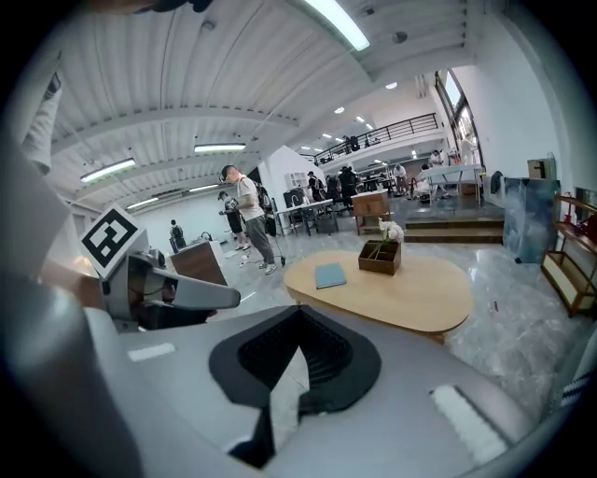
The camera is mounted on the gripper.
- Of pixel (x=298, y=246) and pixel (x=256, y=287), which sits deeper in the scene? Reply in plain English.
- Checking pixel (x=298, y=246) against pixel (x=256, y=287), the farther from the camera turns out to be pixel (x=298, y=246).
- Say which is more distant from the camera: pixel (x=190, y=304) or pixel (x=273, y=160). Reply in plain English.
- In this photo, of pixel (x=190, y=304) and pixel (x=273, y=160), the more distant one is pixel (x=273, y=160).
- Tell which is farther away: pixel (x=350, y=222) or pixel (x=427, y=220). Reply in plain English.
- Between pixel (x=427, y=220) and pixel (x=350, y=222), the one that lies farther from the camera is pixel (x=350, y=222).
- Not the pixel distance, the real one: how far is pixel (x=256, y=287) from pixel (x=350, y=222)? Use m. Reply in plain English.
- Pixel (x=256, y=287) and pixel (x=350, y=222) sit about 2.38m from each other.
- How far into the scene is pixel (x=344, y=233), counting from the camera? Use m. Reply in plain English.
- In this image, the depth of pixel (x=344, y=233) is roughly 2.92m.
